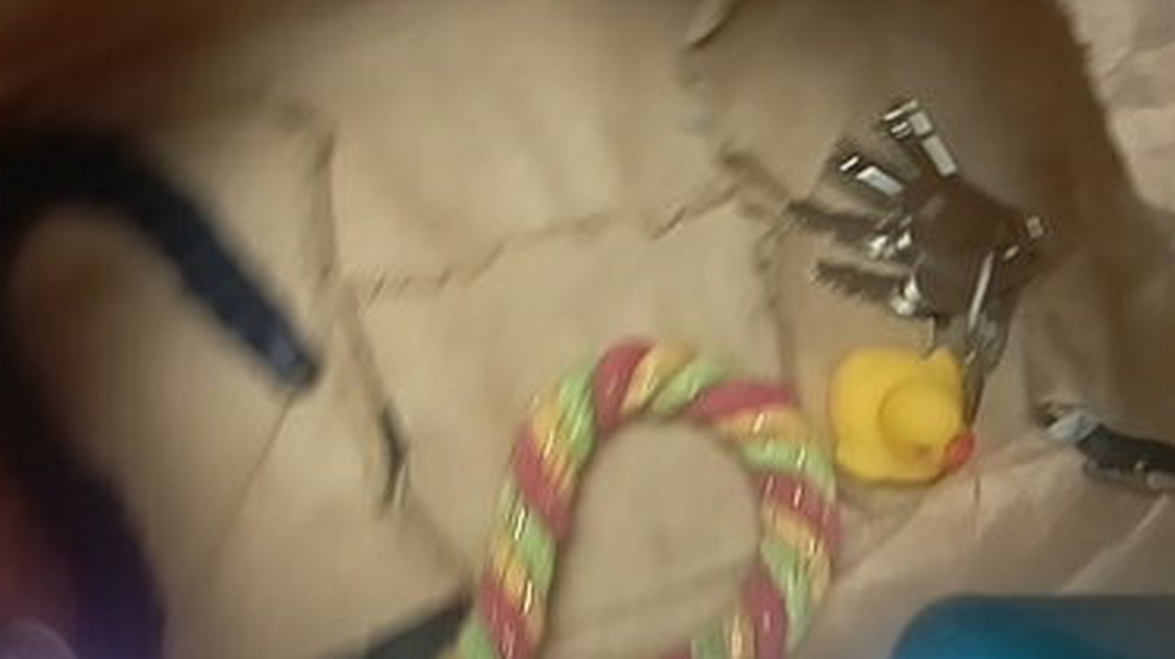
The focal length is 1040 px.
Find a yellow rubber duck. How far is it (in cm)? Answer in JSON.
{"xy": [896, 400], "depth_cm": 23.8}
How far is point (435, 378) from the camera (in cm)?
26.1
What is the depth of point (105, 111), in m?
0.26
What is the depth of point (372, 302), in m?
0.26
